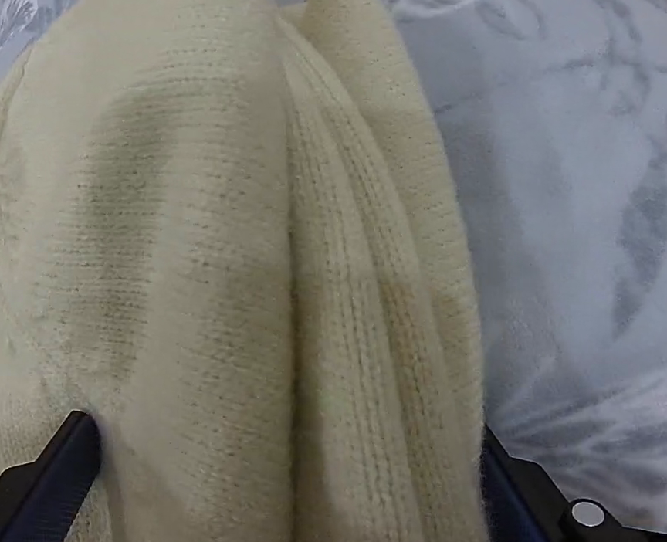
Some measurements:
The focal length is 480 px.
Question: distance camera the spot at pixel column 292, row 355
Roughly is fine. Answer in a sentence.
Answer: The spot at pixel column 292, row 355 sits about 9 cm away.

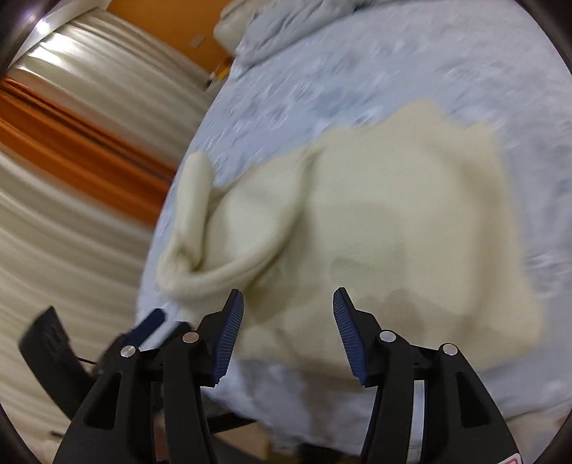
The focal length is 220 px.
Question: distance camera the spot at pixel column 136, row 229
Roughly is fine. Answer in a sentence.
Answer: The spot at pixel column 136, row 229 sits about 114 cm away.

